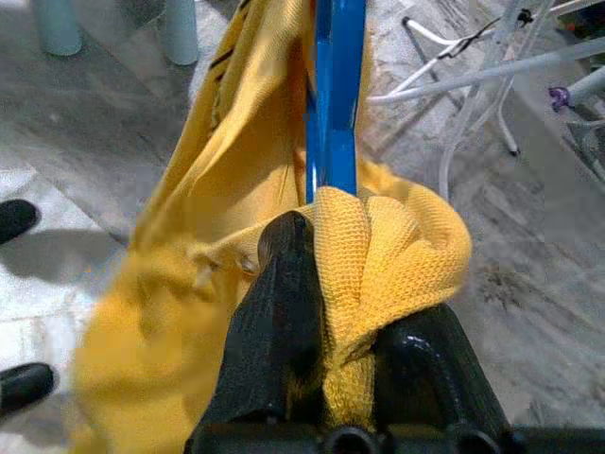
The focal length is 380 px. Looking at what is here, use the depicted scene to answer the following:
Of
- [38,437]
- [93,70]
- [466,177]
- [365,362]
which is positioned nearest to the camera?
[365,362]

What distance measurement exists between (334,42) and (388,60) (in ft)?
3.888

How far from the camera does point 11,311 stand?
2.231ft

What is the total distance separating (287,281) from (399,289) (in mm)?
18

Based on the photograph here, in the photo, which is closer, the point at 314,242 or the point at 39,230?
the point at 314,242

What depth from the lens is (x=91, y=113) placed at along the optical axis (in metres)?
0.833

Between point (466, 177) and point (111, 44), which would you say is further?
point (466, 177)

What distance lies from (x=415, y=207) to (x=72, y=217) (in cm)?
82.9

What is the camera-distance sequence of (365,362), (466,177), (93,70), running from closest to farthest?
(365,362) → (93,70) → (466,177)

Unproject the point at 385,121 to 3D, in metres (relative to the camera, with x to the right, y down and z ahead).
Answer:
(0.236, -0.289, 1.087)

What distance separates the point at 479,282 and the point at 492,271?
61 mm

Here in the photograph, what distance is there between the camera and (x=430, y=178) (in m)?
1.079

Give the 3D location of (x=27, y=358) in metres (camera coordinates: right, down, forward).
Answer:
(-0.481, 0.238, 0.668)

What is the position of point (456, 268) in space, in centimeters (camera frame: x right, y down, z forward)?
(2.6, 0.8, 6.5)

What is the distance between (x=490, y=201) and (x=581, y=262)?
0.371m

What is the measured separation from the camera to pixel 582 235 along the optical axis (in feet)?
4.001

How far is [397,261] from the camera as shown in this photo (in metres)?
0.064

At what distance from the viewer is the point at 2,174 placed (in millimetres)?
740

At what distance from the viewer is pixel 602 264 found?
3.982 ft

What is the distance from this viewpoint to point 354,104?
9.6 cm

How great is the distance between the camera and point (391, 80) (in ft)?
3.760

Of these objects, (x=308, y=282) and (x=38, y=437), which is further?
(x=38, y=437)

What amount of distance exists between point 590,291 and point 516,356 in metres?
0.379
